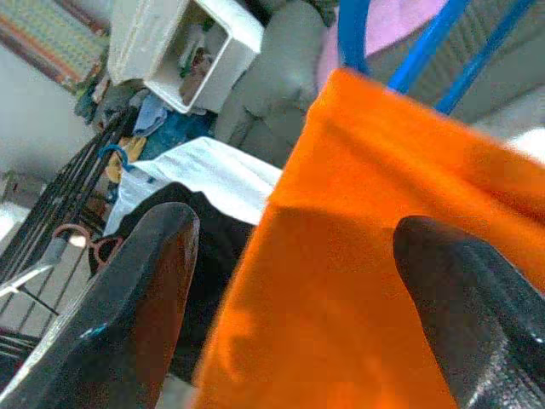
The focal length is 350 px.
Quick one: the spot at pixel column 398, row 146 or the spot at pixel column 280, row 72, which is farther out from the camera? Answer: spot at pixel column 280, row 72
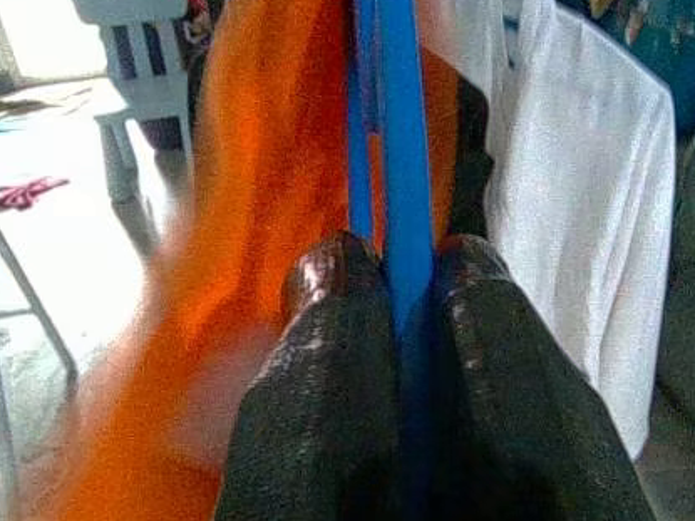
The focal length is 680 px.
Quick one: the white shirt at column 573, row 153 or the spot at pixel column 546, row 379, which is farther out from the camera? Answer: white shirt at column 573, row 153
